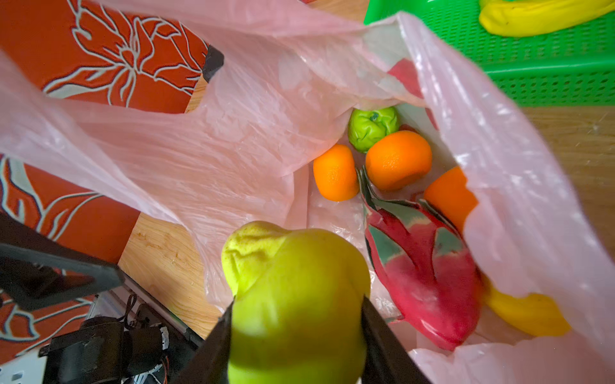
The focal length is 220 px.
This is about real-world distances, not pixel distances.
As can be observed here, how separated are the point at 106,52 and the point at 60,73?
10.6cm

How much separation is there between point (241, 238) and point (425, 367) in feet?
0.49

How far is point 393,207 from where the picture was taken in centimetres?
21.5

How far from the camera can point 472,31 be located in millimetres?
310

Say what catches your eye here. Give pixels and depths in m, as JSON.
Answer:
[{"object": "dragon fruit", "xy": [425, 283], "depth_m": 0.176}]

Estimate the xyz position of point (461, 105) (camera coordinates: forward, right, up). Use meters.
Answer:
(0.088, 0.066, 0.032)

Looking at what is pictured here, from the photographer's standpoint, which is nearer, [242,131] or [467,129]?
[467,129]

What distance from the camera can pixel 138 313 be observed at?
45.9cm

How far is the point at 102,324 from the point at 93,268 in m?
0.28

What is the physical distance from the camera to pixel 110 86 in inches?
21.03

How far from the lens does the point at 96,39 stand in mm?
504

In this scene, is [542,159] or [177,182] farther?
[177,182]

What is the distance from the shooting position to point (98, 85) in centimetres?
51.7

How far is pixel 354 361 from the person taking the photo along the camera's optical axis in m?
0.07

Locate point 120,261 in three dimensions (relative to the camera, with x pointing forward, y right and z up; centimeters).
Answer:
(56.8, -47.7, -18.2)

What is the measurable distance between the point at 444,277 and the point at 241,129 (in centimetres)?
21.2

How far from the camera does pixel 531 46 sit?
26.7 centimetres

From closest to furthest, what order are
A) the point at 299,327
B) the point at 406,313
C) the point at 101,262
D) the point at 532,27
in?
1. the point at 299,327
2. the point at 101,262
3. the point at 406,313
4. the point at 532,27
